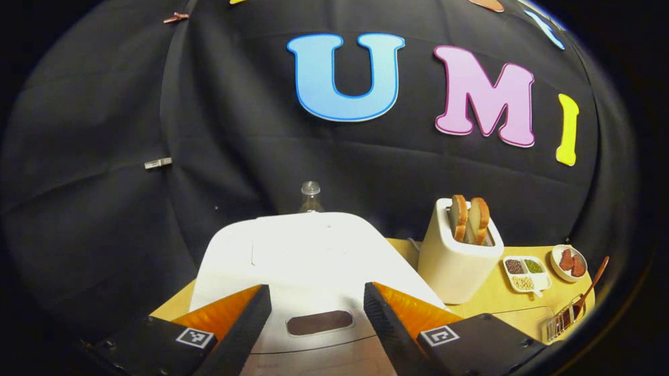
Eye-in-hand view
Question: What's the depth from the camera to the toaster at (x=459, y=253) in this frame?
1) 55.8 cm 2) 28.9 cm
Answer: 2) 28.9 cm

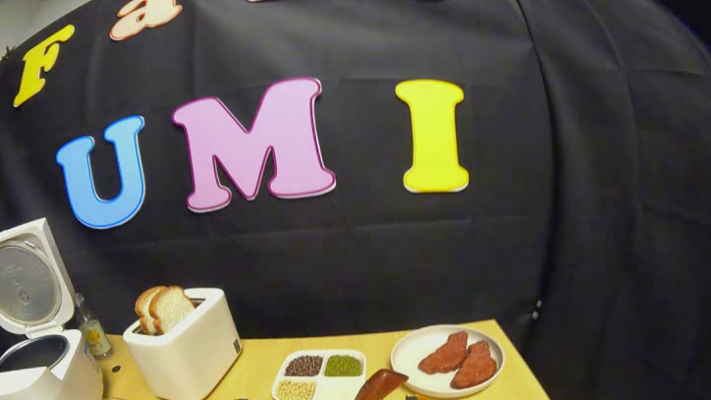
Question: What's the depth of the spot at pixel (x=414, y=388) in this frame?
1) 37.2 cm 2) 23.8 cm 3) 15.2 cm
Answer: 1) 37.2 cm

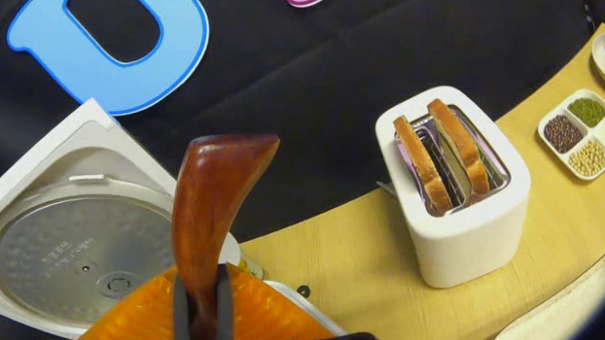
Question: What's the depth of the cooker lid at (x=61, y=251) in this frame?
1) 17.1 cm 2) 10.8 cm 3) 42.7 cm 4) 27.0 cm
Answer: 1) 17.1 cm

